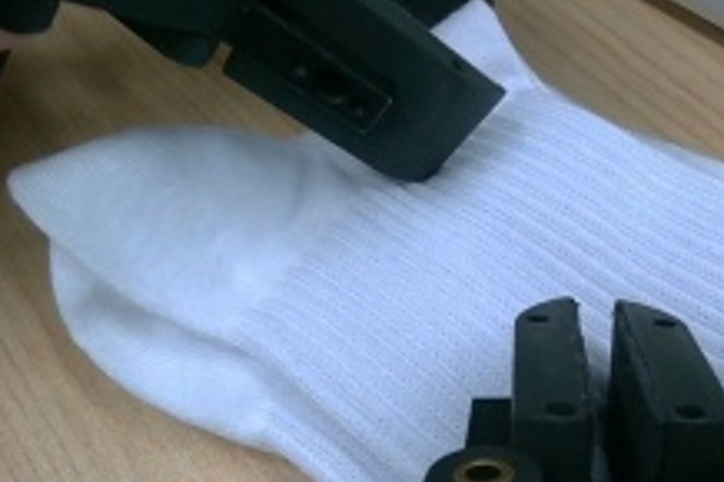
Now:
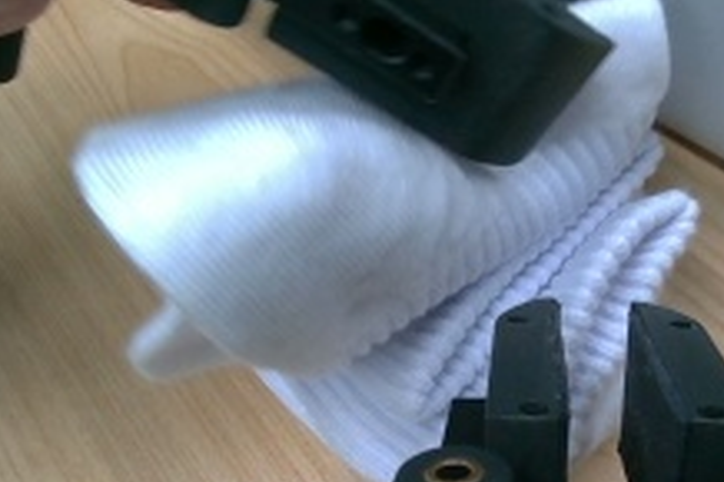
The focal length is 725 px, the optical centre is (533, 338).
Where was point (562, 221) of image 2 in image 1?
moved
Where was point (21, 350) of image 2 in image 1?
[18, 235]
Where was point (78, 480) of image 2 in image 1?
[87, 374]
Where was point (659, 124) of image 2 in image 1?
out of view
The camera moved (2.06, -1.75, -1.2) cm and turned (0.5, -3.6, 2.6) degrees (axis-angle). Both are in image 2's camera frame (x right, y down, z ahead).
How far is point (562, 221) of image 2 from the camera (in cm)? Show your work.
Same point in image 1: it moved, so can't triangulate
Estimated depth ≈ 11.8 cm
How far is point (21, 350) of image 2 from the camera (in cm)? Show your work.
Same point in image 1: (18, 235)
Lens distortion: small
With the camera's turn undone = (18, 235) rotated by (-0.5, 3.6, -2.6) degrees = (80, 267)
Shift in y = 267 − 350 = -83 px
Pixels from centre = 267 − 338 = -71 px
Depth = (focal length × move down − pixels from centre × move ahead) / shift = (725 × (-1.75) − (-71) × (-1.2)) / (-83) = (-1268.75 − 85.2) / (-83) = -1353.95 / (-83) = 16.3 cm
